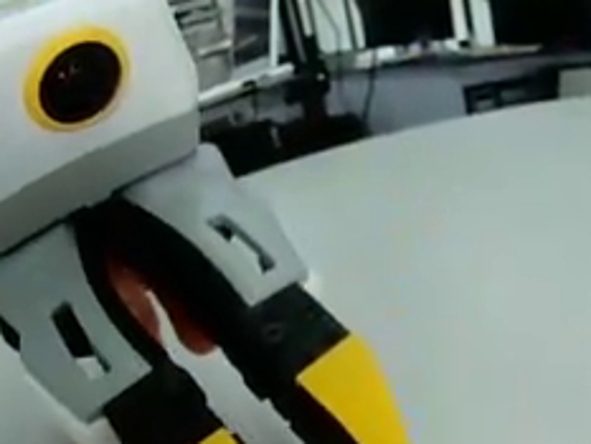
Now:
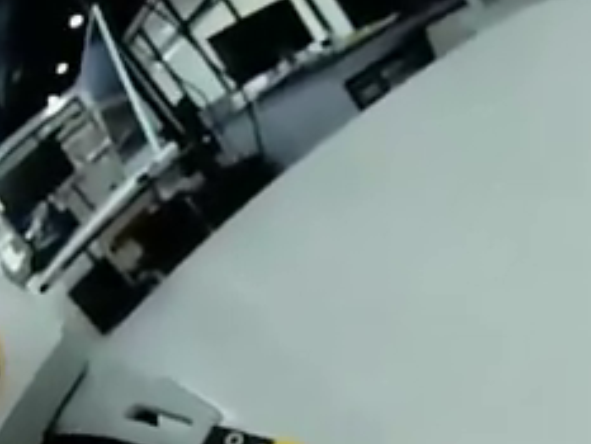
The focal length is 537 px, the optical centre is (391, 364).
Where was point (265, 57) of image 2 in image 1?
[402, 32]
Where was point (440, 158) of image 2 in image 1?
[529, 180]
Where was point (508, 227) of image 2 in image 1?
[568, 258]
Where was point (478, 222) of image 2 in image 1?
[542, 244]
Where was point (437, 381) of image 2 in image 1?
[451, 357]
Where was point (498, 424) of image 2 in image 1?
[492, 413]
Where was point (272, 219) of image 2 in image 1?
[353, 170]
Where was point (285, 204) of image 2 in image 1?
[370, 162]
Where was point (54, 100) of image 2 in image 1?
out of view
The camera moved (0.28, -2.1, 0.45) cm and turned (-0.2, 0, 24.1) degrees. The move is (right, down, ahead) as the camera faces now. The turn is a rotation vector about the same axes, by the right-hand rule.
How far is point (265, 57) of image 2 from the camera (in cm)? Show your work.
Match in image 1: (402, 32)
Lens distortion: too large to triangulate
Depth by eye ≈ 232.5 cm
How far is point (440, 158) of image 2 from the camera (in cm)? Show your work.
Match in image 1: (529, 180)
Lens distortion: too large to triangulate
Depth by eye ≈ 41.5 cm
